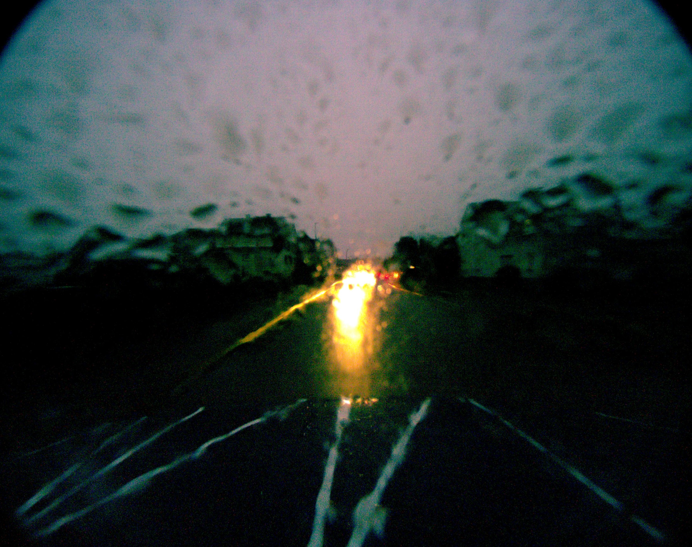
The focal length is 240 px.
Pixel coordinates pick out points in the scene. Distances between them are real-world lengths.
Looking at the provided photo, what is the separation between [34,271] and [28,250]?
166ft

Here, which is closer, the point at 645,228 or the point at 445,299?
the point at 445,299

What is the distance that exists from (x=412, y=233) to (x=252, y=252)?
3360cm

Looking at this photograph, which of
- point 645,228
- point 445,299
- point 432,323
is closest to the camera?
point 432,323

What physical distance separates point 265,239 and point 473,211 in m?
25.9

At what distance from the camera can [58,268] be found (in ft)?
107

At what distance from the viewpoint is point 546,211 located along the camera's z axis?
58.9 feet

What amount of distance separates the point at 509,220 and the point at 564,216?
14.6ft

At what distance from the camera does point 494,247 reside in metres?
23.5

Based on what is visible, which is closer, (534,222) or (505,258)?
(534,222)

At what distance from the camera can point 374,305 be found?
12762 mm

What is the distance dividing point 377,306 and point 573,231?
16199mm

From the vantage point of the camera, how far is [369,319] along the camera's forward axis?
28.8ft

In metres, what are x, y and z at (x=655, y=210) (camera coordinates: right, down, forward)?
(34.10, -7.27, 26.87)

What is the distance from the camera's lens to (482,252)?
2551 cm

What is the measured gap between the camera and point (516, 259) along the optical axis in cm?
2059

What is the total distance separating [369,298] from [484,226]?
16.7 meters

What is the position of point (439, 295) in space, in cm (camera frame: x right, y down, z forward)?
(640, 130, 1679)

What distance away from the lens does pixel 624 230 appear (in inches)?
663

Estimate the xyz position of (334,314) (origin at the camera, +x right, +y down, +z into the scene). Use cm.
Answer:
(-55, 159, 1015)

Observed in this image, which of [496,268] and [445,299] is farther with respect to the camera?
[496,268]

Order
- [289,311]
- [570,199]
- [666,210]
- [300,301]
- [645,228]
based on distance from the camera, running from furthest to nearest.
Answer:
1. [666,210]
2. [645,228]
3. [570,199]
4. [300,301]
5. [289,311]

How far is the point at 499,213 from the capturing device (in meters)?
25.6
